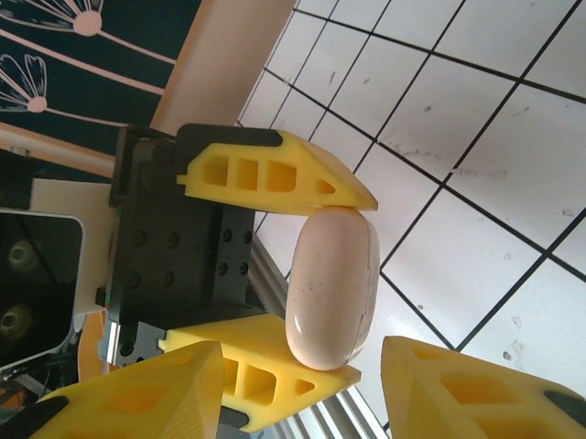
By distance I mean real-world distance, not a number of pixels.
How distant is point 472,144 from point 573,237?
108 millimetres

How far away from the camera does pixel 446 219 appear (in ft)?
1.025

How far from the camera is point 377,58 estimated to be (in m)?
0.413

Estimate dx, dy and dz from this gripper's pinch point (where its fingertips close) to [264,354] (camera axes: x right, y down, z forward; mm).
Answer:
(-11, 8, 24)

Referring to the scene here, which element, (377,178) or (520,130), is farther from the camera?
(377,178)

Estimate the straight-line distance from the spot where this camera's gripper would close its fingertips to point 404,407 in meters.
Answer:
0.028

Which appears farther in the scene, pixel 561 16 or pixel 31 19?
pixel 31 19

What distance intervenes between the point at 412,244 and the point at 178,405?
0.984 ft

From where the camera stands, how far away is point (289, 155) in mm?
118

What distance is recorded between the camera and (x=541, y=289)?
0.819ft

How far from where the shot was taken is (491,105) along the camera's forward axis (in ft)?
0.991

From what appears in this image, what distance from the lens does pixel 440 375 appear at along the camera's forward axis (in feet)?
0.222

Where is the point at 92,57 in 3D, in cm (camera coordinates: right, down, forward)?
(-31.1, -25.9, 55.8)

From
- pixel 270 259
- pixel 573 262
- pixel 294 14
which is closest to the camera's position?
pixel 573 262

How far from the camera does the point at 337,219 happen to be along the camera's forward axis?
4.22 inches

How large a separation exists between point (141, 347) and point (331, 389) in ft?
0.233

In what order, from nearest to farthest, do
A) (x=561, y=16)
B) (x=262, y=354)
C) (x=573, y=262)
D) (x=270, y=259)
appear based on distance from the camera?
(x=262, y=354) → (x=573, y=262) → (x=561, y=16) → (x=270, y=259)

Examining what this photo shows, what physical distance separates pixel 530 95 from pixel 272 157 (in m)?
0.263

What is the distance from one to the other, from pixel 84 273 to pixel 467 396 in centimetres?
13.5

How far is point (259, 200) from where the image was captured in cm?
12.1

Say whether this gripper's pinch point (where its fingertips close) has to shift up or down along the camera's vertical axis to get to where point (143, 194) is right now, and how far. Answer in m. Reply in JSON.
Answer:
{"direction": "up", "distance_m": 0.045}

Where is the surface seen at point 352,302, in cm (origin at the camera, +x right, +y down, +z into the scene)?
(1.7, 2.3, 10.4)

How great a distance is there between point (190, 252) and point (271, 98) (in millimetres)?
464

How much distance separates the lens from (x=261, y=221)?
1.711ft

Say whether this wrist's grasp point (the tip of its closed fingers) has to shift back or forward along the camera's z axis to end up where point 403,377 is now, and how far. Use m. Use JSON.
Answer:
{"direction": "back", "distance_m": 0.019}

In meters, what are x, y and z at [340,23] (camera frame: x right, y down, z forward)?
(0.063, -0.266, 0.477)

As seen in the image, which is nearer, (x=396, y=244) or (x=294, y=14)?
(x=396, y=244)
